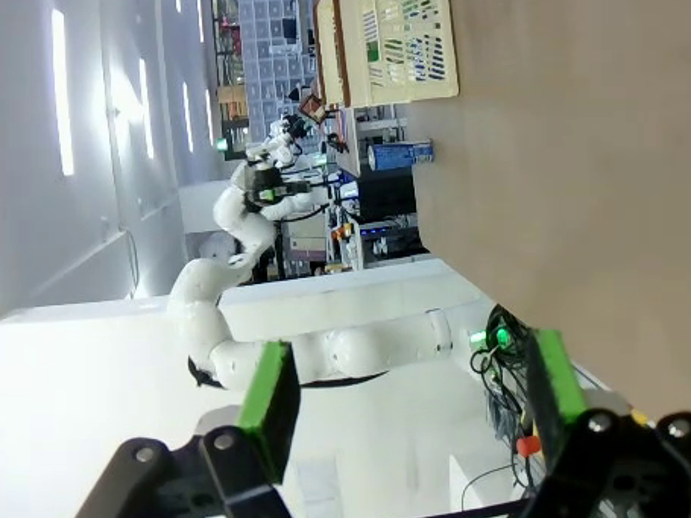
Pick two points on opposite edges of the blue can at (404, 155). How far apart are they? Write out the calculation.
Physical size ~ 12.7 cm
Edge pixels: (367, 158), (433, 153)
Size in pixels = sqrt((433 - 367)**2 + (158 - 153)**2) = 66 px
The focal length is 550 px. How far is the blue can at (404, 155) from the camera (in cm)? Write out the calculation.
Depth = focal length * physical size / size in pixels = 550 * 12.7 / 66 = 105.8 cm
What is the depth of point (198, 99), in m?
5.682
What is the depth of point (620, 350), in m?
0.514
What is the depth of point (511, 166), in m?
0.735
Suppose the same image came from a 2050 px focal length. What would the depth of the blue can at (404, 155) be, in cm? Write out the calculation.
Depth = focal length * physical size / size in pixels = 2050 * 12.7 / 66 = 394.5 cm
